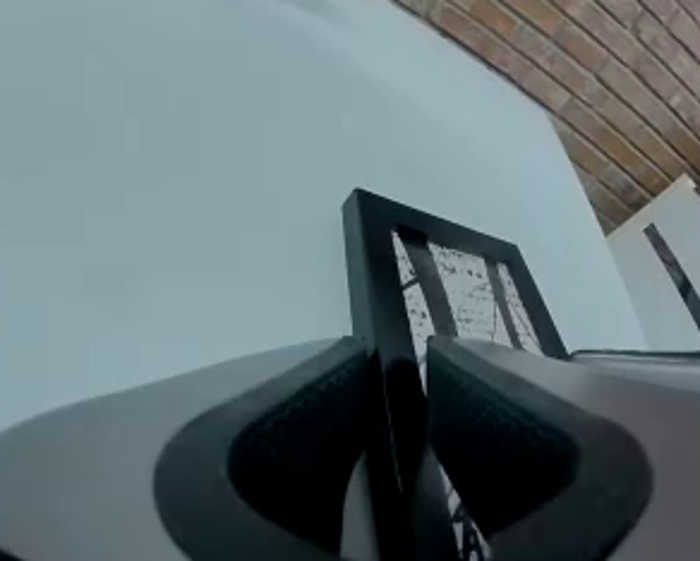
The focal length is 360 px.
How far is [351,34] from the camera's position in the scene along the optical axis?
13.06 inches

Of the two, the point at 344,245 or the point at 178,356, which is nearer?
the point at 178,356

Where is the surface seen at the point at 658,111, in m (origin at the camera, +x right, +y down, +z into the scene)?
(0.670, -0.319, 0.557)

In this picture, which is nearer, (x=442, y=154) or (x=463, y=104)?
(x=442, y=154)

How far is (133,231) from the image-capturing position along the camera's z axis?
12.2cm

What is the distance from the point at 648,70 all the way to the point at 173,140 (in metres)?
0.849

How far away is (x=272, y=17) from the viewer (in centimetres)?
26.7

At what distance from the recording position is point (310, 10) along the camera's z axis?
0.321 meters

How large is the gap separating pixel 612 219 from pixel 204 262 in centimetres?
97.1

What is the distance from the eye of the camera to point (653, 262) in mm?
541

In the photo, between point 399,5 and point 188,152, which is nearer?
point 188,152

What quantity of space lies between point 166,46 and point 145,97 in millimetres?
57

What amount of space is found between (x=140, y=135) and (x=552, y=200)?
0.350 m

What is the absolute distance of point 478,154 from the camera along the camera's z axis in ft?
0.980

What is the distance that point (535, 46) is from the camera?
0.546 m

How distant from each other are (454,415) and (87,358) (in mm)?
105

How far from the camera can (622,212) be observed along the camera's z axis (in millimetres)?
757

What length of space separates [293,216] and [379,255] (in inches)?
1.78

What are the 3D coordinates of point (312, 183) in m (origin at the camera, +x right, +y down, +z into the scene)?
(-0.019, -0.048, 0.179)

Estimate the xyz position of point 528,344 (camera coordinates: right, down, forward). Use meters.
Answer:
(0.079, 0.032, 0.159)

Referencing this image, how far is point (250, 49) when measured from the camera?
221mm

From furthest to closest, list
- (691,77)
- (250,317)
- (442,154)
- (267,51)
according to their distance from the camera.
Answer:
(691,77)
(442,154)
(267,51)
(250,317)

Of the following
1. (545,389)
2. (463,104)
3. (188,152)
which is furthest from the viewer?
(463,104)
